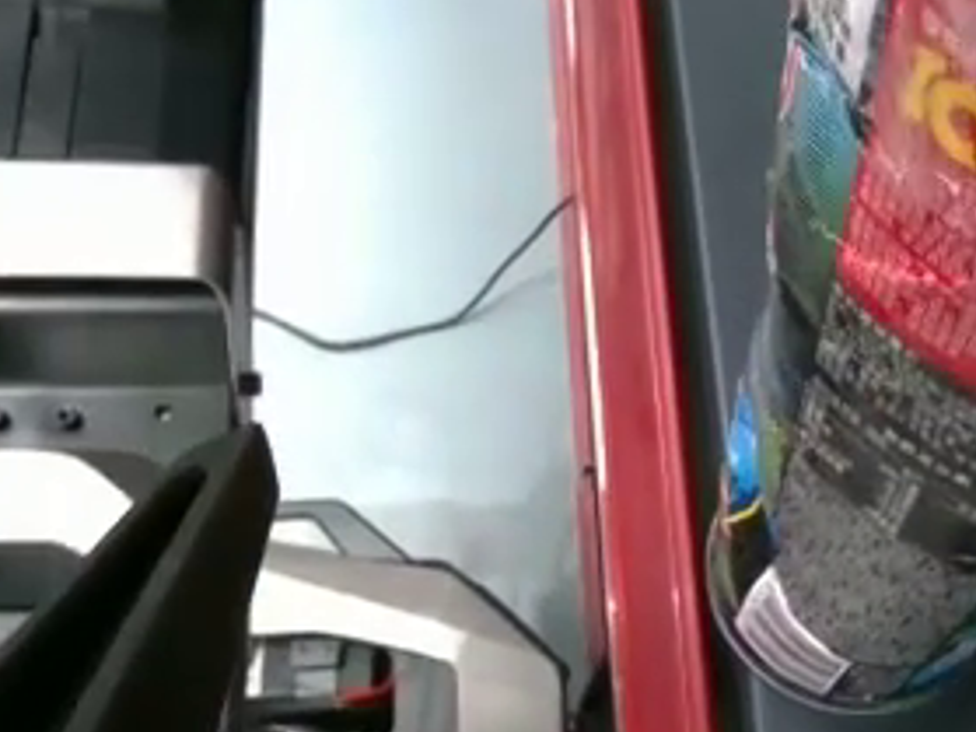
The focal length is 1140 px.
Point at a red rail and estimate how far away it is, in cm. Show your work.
Pixel: (627, 509)
Edges: (600, 493), (691, 484)
Size in the image = √((691 − 600)² + (493 − 484)²) = 91 px
Physical size ≈ 2.5 cm
Depth = focal length × physical size / size in the image = 1140 × 2.5 / 91 = 31.3 cm
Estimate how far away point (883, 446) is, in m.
0.13
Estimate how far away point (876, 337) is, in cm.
11.6
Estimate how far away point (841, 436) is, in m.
0.14
